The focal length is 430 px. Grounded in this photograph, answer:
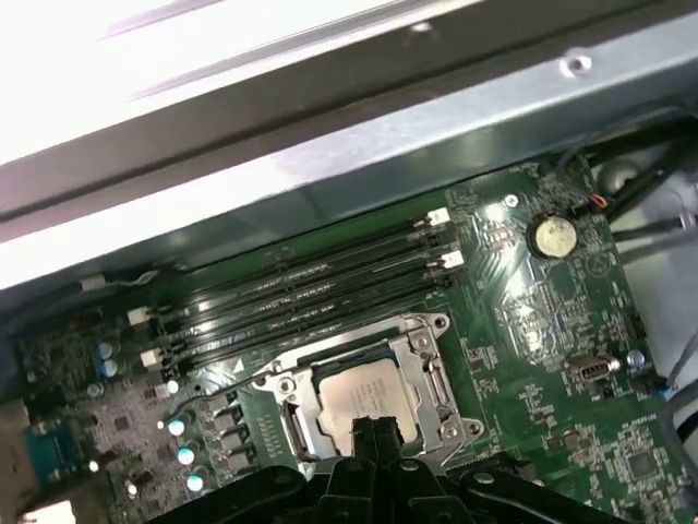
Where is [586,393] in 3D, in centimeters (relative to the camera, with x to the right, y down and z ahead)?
(12.0, 6.4, 21.5)

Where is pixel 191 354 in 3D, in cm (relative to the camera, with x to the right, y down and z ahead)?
(-7.7, 4.4, 21.5)

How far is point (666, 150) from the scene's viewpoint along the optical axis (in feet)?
0.741

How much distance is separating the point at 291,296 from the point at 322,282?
0.055ft

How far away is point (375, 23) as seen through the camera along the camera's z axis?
23.7cm

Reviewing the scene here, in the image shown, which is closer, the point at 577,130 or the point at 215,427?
the point at 577,130

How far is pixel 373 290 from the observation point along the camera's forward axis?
0.703 ft

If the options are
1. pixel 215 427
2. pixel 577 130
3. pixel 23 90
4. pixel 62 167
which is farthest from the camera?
pixel 23 90

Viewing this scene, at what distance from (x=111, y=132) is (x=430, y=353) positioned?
0.575 feet

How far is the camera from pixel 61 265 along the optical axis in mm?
68

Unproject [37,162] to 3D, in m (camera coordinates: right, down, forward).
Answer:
(-0.048, -0.016, 0.066)

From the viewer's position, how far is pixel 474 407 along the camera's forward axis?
0.708 ft

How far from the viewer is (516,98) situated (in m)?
0.066

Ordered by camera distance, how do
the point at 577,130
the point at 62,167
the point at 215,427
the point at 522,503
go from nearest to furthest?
the point at 62,167, the point at 522,503, the point at 577,130, the point at 215,427

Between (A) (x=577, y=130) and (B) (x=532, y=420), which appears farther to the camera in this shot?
(B) (x=532, y=420)

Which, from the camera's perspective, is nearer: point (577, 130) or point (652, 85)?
point (652, 85)

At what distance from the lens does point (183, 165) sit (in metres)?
0.067

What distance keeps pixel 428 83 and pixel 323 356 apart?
0.545ft

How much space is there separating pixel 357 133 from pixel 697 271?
24.8 cm

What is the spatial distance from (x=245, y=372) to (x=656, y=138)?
0.813ft

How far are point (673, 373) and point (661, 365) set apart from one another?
0.134ft

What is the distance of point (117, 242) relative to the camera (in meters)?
0.068

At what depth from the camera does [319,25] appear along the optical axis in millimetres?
238
